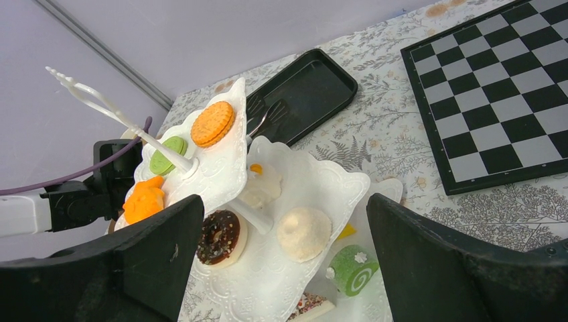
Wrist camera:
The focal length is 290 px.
1. If this photo were rotated 90 degrees counterclockwise, would the green roll at (351, 268) be above or below the chocolate donut at (220, 236)?
above
2. False or true: from the camera, it is false that the orange biscuit at (212, 123) is left of the green roll at (351, 268)?
false
3. Is the pixel column number of the green macaron at (176, 143) higher than that of the image's centre column?
no
